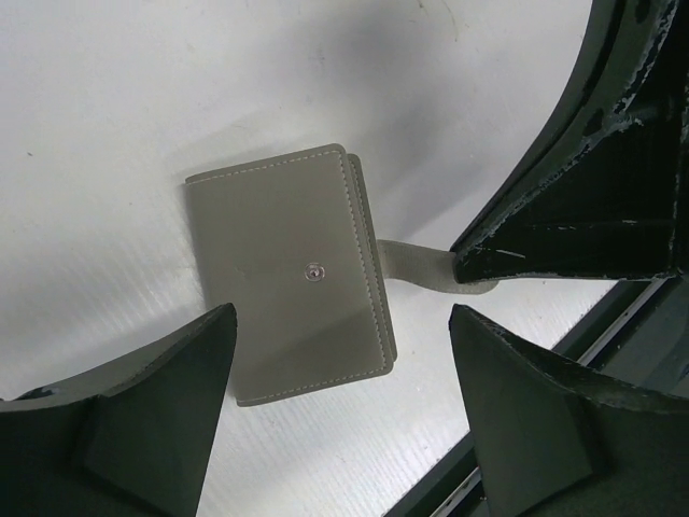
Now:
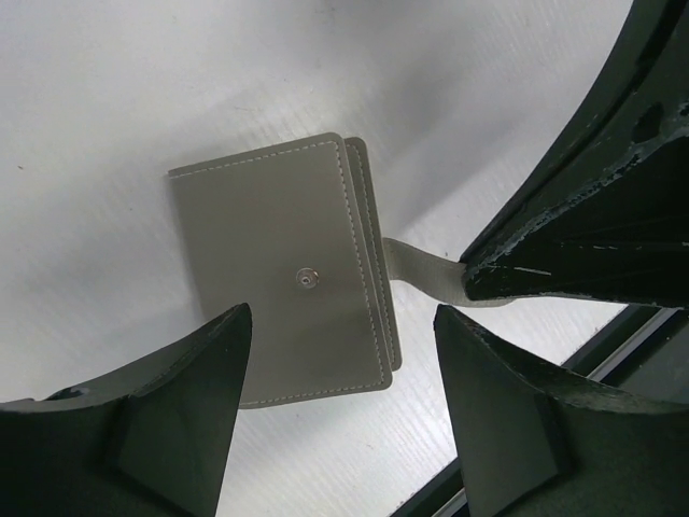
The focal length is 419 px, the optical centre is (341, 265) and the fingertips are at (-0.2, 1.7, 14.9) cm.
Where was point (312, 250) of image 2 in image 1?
[318, 247]
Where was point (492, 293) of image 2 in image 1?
[477, 275]
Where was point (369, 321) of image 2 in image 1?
[371, 310]
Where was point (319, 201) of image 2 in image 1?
[324, 202]
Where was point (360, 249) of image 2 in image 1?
[361, 244]
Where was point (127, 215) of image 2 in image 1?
[143, 217]
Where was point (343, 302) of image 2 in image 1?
[347, 293]
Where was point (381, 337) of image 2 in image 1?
[382, 324]
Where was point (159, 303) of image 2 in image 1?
[170, 300]
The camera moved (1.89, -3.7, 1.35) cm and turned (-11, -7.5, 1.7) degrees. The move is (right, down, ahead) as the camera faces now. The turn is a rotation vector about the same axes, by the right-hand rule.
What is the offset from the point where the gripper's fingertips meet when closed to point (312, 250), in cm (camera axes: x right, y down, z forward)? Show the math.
Match in image 1: (318, 247)
Lens distortion: small
With the camera's turn undone = (318, 247) rotated by (11, 7.5, -1.7) degrees = (371, 164)
Parallax in y = 164 − 250 = -86 px
Pixels from centre = 164 − 265 = -101 px
Depth = (focal length × move down − pixels from centre × move ahead) ÷ parallax = (419 × (-3.7) − (-101) × 1.35) ÷ (-86) = (-1550.3 − (-136.35)) ÷ (-86) = -1413.95 ÷ (-86) = 16.4 cm
Right of the camera = (x − centre x) × depth ÷ focal length = (312 − 341) × 16.4 ÷ 419 = -1.1 cm
Down from the camera = (y − centre y) × depth ÷ focal length = (250 − 265) × 16.4 ÷ 419 = -0.6 cm
From the fingertips = (right, down, depth) − fingertips = (-1.1, -0.6, 16.4) − (-0.2, 1.7, 14.9) = (-0.9, -2.3, 1.5) cm
Between the fingers? no
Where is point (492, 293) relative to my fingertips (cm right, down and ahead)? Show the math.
Match in image 1: (477, 275)
Lens distortion: small
With the camera's turn undone = (477, 275) rotated by (11, 7.5, -1.7) degrees = (543, 187)
Parallax in y = 187 − 293 = -106 px
Pixels from centre = 187 − 265 = -78 px
Depth = (focal length × move down − pixels from centre × move ahead) ÷ parallax = (419 × (-3.7) − (-78) × 1.35) ÷ (-106) = (-1550.3 − (-105.3)) ÷ (-106) = -1445 ÷ (-106) = 13.6 cm
Right of the camera = (x − centre x) × depth ÷ focal length = (492 − 341) × 13.6 ÷ 419 = 4.9 cm
Down from the camera = (y − centre y) × depth ÷ focal length = (293 − 265) × 13.6 ÷ 419 = 0.9 cm
From the fingertips = (right, down, depth) − fingertips = (4.9, 0.9, 13.6) − (-0.2, 1.7, 14.9) = (5.1, -0.8, -1.3) cm
Between the fingers? no
